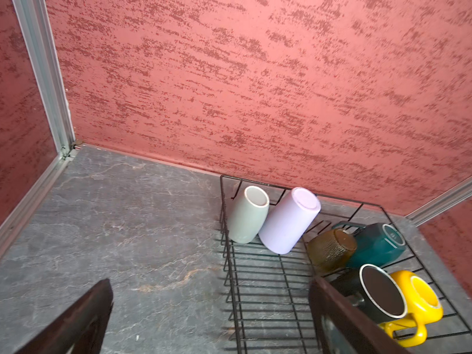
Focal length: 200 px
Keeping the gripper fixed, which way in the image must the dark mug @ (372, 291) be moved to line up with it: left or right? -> left
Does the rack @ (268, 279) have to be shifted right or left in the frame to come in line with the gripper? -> left
